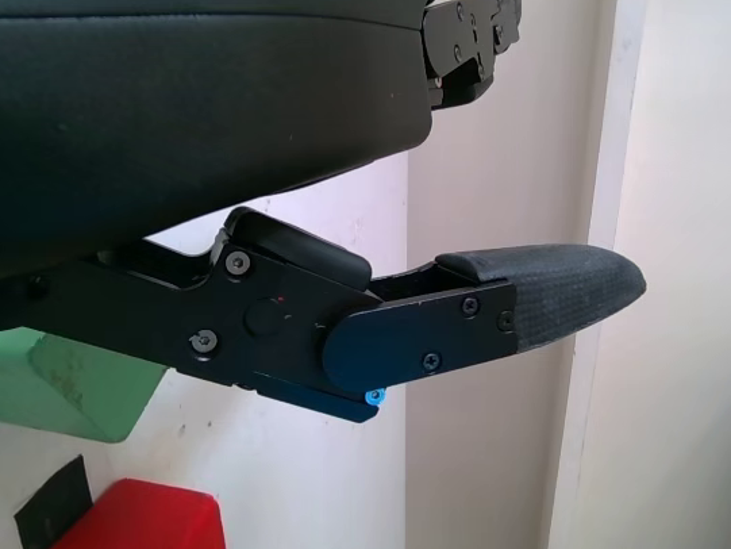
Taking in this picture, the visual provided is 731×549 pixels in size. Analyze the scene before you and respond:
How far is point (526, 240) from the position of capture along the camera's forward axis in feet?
2.56

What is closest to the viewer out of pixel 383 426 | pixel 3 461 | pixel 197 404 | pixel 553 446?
pixel 3 461

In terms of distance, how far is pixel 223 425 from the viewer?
11.72 inches

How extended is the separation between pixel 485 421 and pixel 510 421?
37mm

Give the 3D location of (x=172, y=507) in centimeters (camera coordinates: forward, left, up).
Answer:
(20.5, 7.3, -8.8)

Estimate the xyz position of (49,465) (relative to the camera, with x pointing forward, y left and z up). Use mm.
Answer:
(192, 111, -67)

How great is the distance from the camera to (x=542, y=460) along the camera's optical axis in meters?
0.82

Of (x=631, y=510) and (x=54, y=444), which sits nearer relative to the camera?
(x=54, y=444)

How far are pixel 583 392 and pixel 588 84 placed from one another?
414 mm

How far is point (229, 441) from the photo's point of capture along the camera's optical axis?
1.003ft

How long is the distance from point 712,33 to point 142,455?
2.745 feet

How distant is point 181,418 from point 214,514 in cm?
6.7

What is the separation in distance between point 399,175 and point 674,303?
53.2cm

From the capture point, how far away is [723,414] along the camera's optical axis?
0.88 m

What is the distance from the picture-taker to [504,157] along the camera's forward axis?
754mm

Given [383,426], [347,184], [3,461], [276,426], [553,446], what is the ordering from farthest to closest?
[553,446] → [383,426] → [347,184] → [276,426] → [3,461]

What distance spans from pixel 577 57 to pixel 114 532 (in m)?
0.73

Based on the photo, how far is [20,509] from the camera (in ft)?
0.60

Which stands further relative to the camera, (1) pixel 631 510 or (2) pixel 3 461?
(1) pixel 631 510

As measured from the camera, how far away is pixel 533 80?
0.71 meters

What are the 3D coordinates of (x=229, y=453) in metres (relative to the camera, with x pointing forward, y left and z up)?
(0.306, 0.077, -0.101)

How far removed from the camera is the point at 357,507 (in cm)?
54.0
